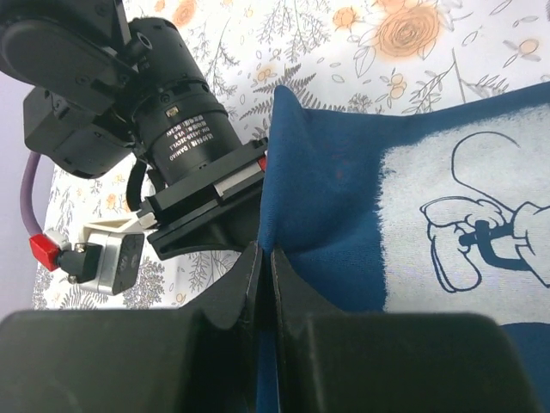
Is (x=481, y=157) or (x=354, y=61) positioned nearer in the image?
(x=481, y=157)

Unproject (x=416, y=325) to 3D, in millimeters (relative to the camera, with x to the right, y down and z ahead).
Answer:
(14, 11, 32)

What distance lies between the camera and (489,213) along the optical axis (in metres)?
0.184

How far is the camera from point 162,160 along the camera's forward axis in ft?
0.675

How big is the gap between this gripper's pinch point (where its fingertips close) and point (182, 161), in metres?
0.084

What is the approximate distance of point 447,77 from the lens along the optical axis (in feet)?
0.730

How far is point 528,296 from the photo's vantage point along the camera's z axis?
16.7 cm

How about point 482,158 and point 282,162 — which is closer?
point 282,162

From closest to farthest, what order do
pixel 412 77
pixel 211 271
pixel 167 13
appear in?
1. pixel 412 77
2. pixel 211 271
3. pixel 167 13

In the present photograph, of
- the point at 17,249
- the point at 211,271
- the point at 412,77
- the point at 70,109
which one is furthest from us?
the point at 17,249

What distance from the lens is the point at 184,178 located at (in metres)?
0.190

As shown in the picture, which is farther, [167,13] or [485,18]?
[167,13]

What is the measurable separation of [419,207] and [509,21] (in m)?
0.133

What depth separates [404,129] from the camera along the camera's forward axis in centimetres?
21.9

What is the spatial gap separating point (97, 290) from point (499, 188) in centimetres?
24.5

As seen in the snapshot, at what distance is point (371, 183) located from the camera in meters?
0.215

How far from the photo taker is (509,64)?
8.08 inches

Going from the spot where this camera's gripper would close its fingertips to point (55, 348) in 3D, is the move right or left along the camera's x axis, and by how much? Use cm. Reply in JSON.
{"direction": "left", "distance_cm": 1.8}

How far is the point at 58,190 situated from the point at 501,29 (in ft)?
1.639

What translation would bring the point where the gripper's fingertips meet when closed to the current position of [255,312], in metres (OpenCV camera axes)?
(-0.002, 0.007, -0.068)

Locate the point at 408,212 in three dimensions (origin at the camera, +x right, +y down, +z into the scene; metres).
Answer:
(0.085, 0.001, 0.202)

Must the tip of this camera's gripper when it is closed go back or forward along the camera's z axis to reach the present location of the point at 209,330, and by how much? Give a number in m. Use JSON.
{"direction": "back", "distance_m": 0.112}

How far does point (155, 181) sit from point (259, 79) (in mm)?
145

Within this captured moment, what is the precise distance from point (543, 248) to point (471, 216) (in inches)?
1.39

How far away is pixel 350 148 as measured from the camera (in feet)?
0.734

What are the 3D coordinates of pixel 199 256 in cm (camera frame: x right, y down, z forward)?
(-6.1, 4.2, 30.0)

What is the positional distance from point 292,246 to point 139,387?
0.428 ft
